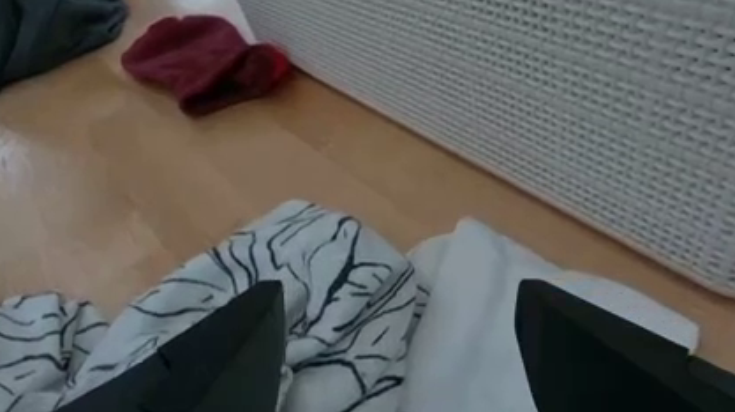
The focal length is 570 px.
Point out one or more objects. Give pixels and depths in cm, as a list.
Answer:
- bin (605, 43): 15.9 cm

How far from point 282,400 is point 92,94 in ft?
1.098

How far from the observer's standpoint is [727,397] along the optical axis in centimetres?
6.5

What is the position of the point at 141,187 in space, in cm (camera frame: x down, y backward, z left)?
(-1.0, -30.0, 12.0)

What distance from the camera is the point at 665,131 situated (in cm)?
16.2

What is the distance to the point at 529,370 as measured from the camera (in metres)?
0.100

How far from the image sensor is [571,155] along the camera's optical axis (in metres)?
0.201

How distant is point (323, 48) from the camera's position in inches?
12.09

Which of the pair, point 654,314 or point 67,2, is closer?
point 654,314

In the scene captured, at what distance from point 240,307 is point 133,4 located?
0.509 m

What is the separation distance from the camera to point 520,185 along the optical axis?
9.28 inches

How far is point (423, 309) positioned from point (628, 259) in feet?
0.259

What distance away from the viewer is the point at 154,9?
495mm

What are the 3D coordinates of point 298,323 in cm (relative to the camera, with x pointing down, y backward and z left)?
(3.3, -16.4, 2.0)

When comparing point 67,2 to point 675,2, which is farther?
point 67,2

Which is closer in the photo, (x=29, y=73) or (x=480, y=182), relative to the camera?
(x=480, y=182)

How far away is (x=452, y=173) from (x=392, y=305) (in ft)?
0.357

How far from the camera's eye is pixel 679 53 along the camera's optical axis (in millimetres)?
143
